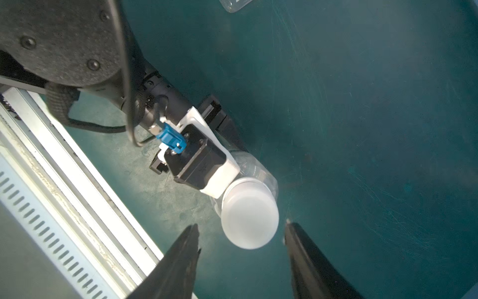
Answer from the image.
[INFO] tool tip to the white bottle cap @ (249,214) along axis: 2 cm
